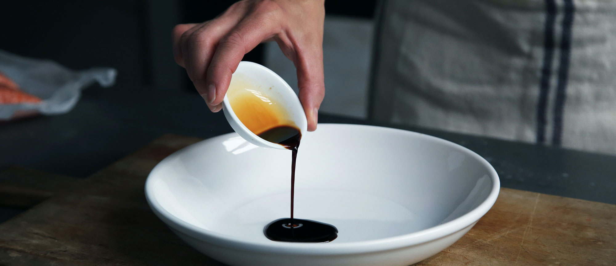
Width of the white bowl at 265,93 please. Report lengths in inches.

2.8 inches

